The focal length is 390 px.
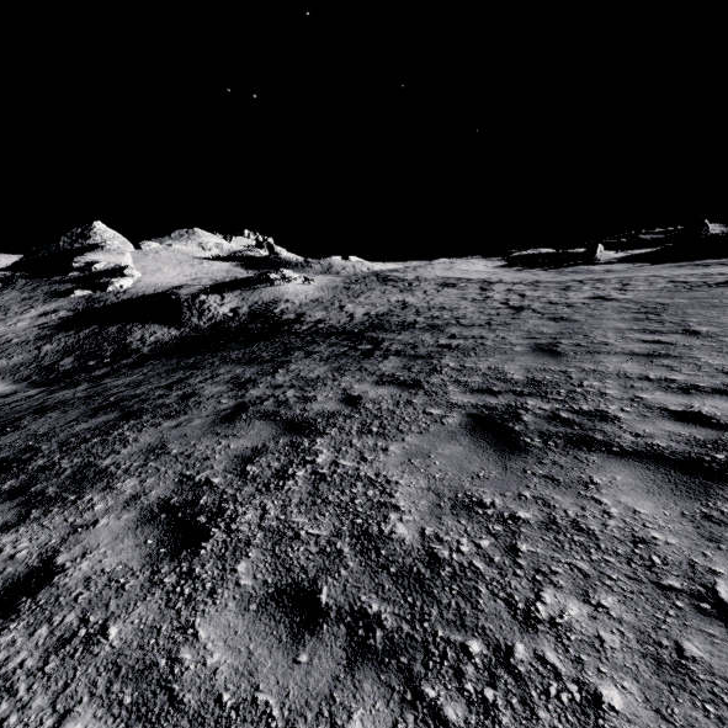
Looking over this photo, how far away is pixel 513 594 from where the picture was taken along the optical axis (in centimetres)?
215

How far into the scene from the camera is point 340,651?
77.2 inches

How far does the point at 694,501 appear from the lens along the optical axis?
2687mm

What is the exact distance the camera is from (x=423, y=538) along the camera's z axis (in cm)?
269

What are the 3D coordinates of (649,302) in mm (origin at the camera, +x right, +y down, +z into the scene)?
(9073, -1971, 12349)

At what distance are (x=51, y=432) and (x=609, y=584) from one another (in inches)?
334

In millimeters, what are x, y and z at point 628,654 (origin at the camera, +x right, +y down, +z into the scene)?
(1158, 1267, 1750)

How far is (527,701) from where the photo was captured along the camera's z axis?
1.62 m

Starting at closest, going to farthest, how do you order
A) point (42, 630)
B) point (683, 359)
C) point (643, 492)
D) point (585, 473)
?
point (42, 630)
point (643, 492)
point (585, 473)
point (683, 359)

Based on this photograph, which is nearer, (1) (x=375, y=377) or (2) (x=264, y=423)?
(2) (x=264, y=423)

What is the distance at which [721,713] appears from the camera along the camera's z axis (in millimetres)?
1492

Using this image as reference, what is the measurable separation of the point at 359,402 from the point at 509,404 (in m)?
2.15

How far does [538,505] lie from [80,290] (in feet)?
190

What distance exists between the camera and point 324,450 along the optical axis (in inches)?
172

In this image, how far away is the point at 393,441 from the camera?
435 cm

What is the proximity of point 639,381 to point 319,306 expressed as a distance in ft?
80.5

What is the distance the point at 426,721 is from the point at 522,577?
940mm

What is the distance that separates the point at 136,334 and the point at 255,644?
29425 millimetres

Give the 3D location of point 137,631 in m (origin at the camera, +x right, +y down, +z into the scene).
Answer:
(-1.26, 1.48, 2.26)

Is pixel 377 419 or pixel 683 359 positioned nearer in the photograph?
pixel 377 419

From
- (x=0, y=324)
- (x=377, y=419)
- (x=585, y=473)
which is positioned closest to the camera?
(x=585, y=473)

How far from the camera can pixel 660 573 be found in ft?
7.04

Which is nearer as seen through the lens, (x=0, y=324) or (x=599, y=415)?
(x=599, y=415)
